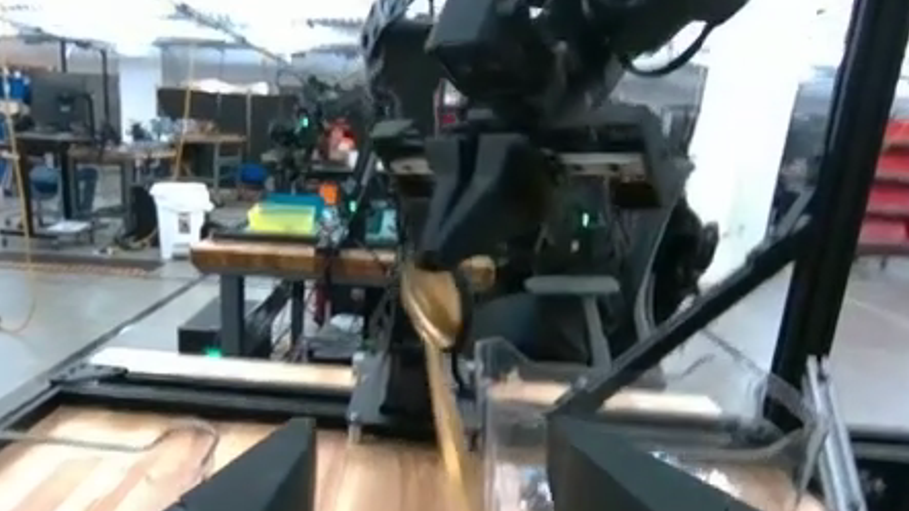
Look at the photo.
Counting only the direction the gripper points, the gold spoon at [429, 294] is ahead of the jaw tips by 251mm.
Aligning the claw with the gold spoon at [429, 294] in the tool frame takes 17mm right and 48mm down.
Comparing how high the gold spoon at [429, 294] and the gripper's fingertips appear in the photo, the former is higher.
